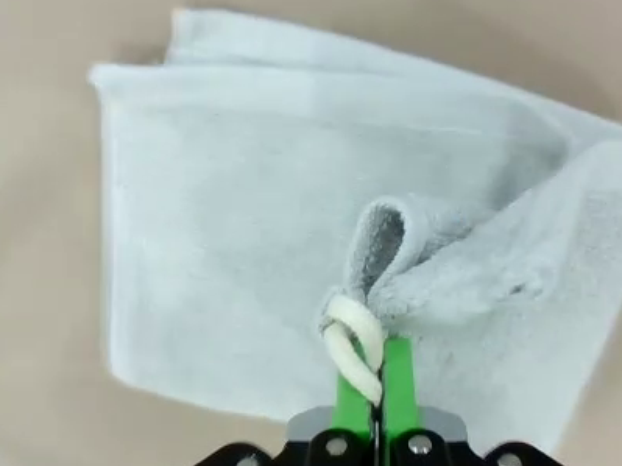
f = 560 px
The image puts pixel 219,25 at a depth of 22 centimetres.
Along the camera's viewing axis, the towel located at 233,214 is 24 centimetres out.
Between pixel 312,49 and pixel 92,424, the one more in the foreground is pixel 312,49.
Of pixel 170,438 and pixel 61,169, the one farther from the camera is pixel 170,438.
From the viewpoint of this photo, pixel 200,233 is 25 centimetres away.
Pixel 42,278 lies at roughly 27 centimetres from the camera.
